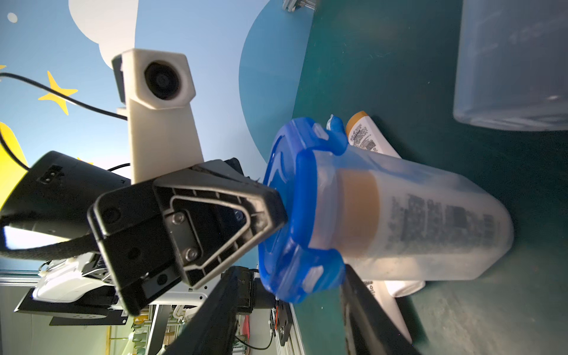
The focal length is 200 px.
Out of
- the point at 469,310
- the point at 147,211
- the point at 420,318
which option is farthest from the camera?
the point at 420,318

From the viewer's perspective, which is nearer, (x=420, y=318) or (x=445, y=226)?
(x=445, y=226)

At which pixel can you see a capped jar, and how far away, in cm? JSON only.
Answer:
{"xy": [399, 267], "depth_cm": 10.7}

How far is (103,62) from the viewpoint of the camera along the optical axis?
565 millimetres

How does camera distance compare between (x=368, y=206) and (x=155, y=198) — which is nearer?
(x=368, y=206)

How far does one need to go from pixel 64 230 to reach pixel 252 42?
63.2 cm

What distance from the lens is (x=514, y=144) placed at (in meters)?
0.129

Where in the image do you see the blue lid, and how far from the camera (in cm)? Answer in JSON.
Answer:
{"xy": [307, 190], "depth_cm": 8.1}

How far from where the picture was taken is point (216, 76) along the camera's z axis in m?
0.636

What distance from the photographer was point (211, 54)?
61.7 centimetres

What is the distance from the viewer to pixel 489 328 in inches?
5.02

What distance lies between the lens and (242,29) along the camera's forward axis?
0.615 m

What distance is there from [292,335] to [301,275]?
423 mm

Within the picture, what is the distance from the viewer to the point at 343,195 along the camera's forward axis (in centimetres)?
8.7

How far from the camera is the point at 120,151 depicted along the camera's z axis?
633 mm

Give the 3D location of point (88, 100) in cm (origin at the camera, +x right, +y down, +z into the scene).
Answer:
(-57.4, -17.8, 58.1)

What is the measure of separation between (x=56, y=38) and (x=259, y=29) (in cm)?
54.3

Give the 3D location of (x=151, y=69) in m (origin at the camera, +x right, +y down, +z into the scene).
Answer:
(-0.077, -0.052, 0.115)

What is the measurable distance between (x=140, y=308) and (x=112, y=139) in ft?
2.294
